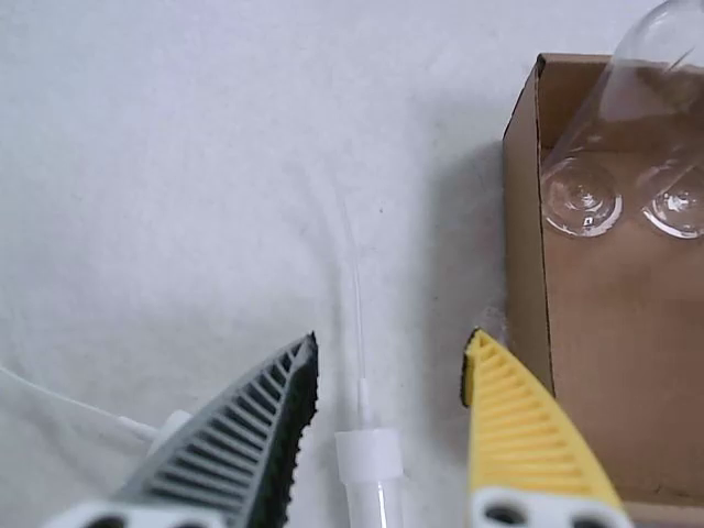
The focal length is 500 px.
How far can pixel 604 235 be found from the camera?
0.22 meters

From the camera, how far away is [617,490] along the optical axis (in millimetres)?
172

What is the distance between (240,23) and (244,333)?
0.17 metres

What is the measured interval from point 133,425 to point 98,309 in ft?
0.17

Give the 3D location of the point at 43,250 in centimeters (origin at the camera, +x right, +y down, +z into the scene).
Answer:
(-13.4, -0.7, 21.7)

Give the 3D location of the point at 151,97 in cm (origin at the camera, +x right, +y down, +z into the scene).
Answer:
(-10.0, -8.5, 24.9)

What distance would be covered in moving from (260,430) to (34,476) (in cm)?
14.2

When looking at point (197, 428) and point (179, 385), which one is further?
point (179, 385)

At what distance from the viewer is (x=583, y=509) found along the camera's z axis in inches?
2.83

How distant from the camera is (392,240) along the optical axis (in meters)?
0.22

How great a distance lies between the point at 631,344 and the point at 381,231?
0.11 meters

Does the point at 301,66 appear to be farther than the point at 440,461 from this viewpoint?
Yes

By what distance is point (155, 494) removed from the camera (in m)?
0.08

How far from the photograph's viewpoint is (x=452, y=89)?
0.816 ft

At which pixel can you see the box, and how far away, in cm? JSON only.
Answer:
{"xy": [529, 220], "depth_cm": 17.4}

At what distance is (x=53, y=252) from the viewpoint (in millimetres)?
217

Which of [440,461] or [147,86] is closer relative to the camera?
[440,461]

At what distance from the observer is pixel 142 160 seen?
0.770 ft
